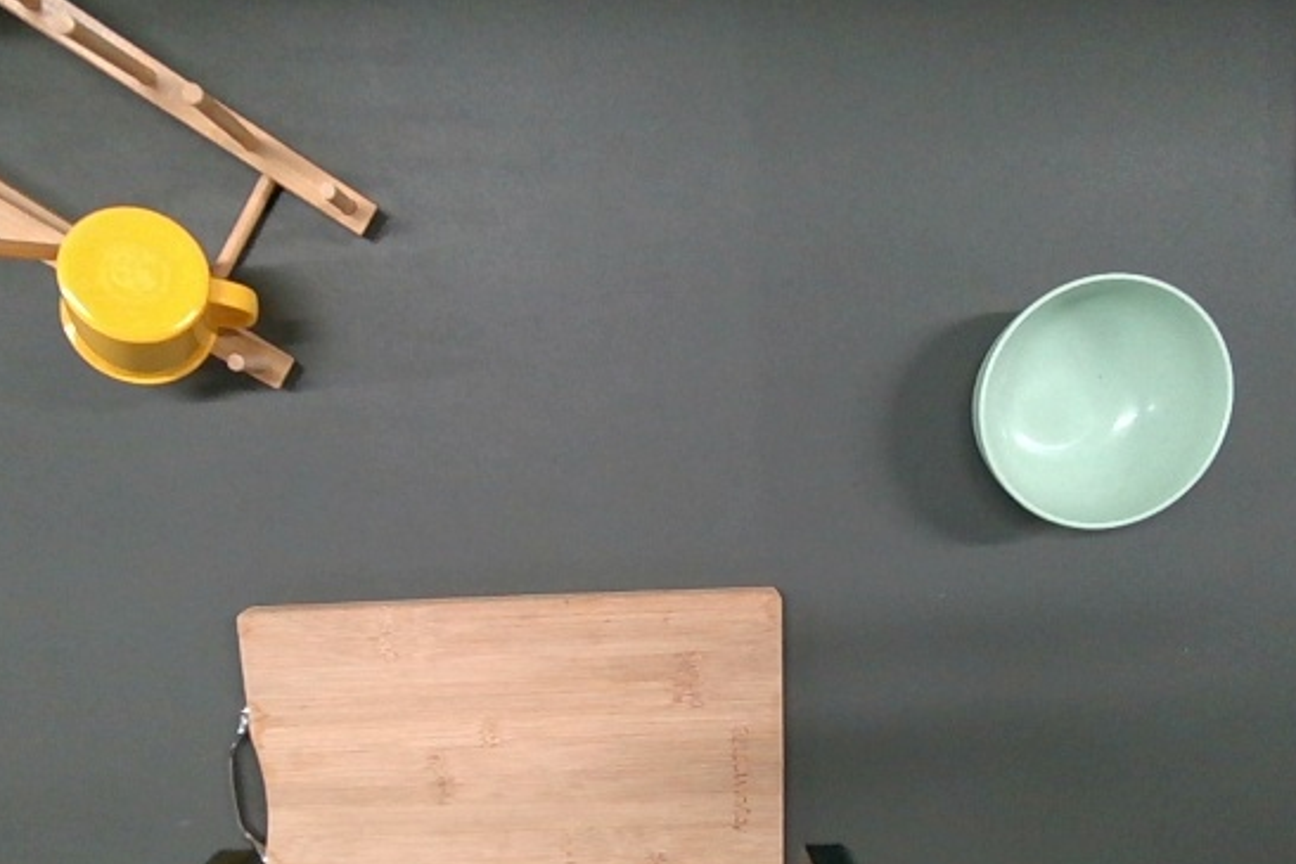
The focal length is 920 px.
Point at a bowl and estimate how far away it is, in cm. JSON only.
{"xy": [1105, 389], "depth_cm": 52.5}
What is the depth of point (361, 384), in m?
0.544
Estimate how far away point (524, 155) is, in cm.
52.0
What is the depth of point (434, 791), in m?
0.576
